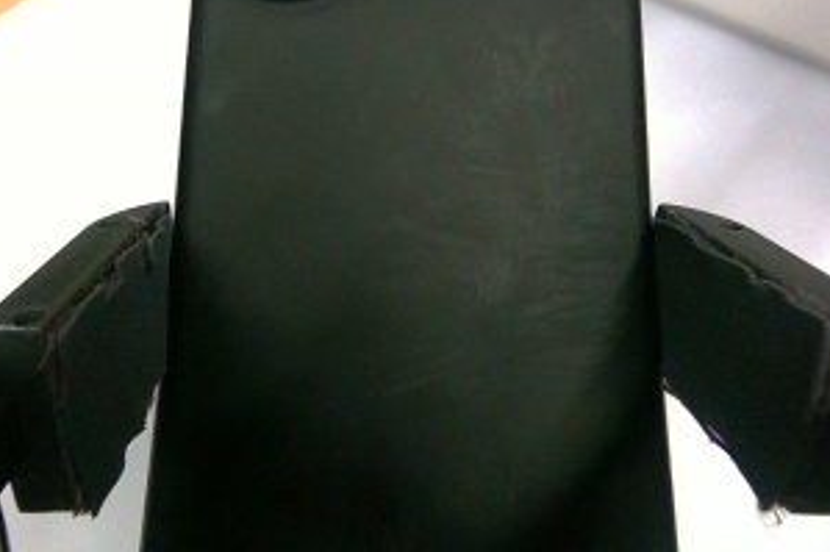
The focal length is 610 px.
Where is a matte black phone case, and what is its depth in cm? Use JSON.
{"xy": [412, 400], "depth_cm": 8.2}
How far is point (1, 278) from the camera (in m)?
0.225
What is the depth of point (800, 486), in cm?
6.1
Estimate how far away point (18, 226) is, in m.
0.236
